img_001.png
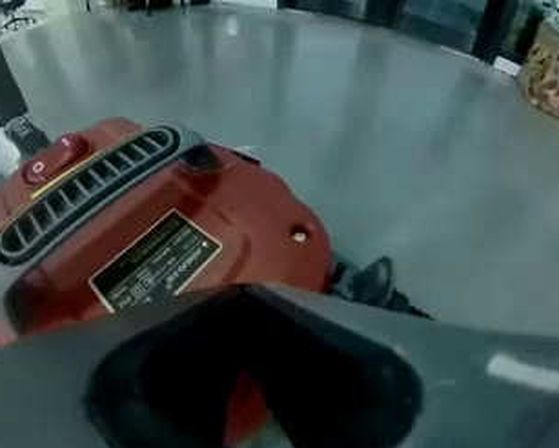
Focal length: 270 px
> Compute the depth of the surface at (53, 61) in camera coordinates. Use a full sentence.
The photo places the surface at (53, 61) at a depth of 112.9 centimeters.
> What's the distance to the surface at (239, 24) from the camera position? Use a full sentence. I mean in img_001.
The distance between the lens and the surface at (239, 24) is 147.2 centimeters.
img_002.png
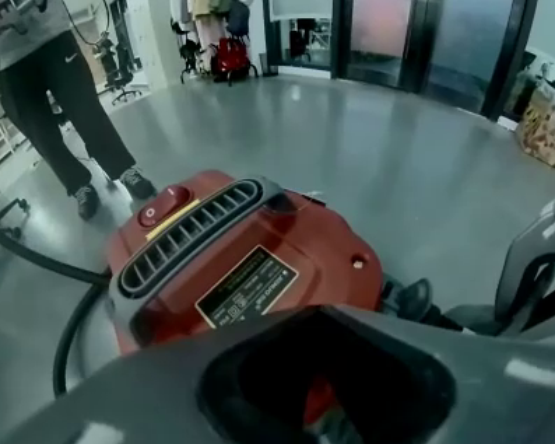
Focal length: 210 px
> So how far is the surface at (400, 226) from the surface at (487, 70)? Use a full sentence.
The Euclidean distance from the surface at (400, 226) to the surface at (487, 70) measures 165.9 centimeters.
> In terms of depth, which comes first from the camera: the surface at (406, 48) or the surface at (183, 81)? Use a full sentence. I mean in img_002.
Of the surface at (406, 48) and the surface at (183, 81), the camera is closer to the surface at (406, 48).
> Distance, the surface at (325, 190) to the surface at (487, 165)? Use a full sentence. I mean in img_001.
distance from the surface at (325, 190) to the surface at (487, 165) is roughly 64.5 centimeters
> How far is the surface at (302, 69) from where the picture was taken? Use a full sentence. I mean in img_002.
As far as I can tell, the surface at (302, 69) is 194.3 centimeters from the camera.
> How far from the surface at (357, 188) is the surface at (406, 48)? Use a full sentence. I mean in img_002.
From the surface at (406, 48) to the surface at (357, 188) it is 156.0 centimeters.
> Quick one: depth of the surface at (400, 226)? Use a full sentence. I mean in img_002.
Along the camera's viewing axis, the surface at (400, 226) is 67.3 centimeters out.
